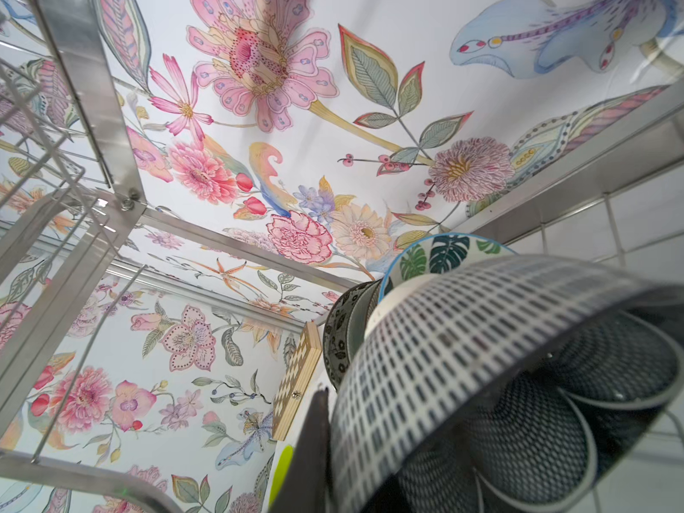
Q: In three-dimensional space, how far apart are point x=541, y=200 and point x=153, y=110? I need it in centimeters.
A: 42.5 centimeters
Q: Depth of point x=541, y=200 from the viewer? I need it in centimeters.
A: 19.0 centimeters
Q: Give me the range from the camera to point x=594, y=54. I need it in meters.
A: 0.224 meters
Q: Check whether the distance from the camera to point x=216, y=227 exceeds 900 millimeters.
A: no
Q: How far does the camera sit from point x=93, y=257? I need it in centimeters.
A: 24.3 centimeters
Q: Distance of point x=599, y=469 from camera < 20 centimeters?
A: yes
